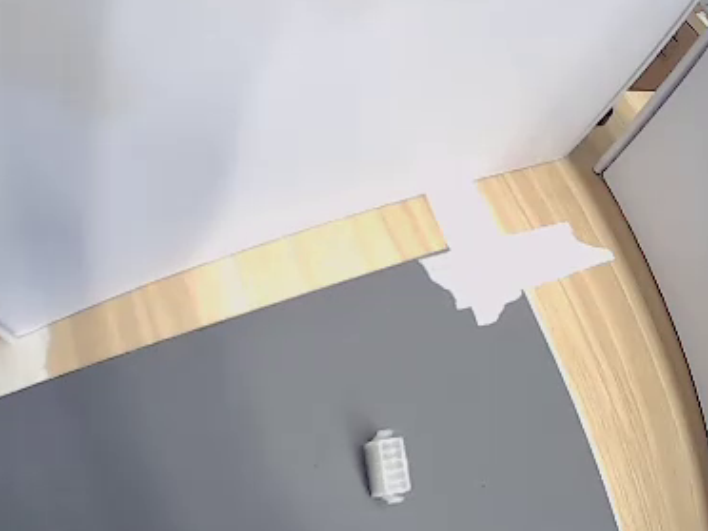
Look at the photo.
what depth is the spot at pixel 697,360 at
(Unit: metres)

0.261

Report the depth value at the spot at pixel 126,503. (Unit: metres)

0.192

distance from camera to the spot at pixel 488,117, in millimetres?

229

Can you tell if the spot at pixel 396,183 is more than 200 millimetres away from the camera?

yes

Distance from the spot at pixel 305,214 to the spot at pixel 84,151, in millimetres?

126

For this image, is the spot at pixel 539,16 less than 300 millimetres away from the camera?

yes

